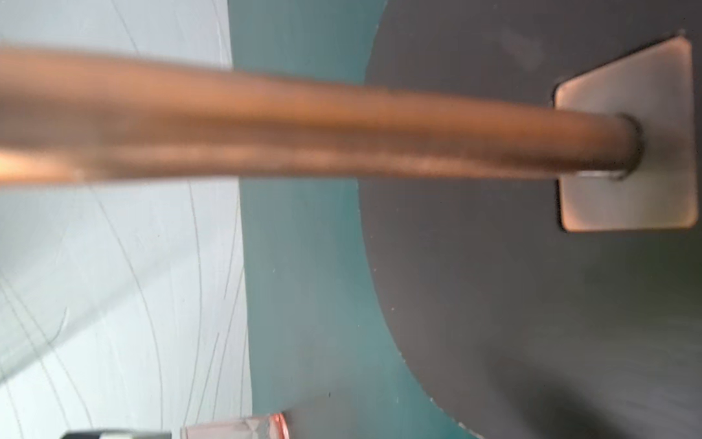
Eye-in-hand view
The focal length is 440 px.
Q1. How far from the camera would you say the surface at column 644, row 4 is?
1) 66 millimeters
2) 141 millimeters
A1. 1) 66 millimeters

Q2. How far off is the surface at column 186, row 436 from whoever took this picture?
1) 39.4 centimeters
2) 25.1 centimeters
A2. 1) 39.4 centimeters

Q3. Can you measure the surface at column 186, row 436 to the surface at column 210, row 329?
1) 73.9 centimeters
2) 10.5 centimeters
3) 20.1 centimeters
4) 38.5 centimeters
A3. 3) 20.1 centimeters

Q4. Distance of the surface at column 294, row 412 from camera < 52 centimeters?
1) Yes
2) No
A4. 1) Yes

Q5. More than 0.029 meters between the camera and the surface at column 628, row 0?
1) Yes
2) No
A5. 1) Yes

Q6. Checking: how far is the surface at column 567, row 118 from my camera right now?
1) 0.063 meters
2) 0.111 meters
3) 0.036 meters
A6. 1) 0.063 meters

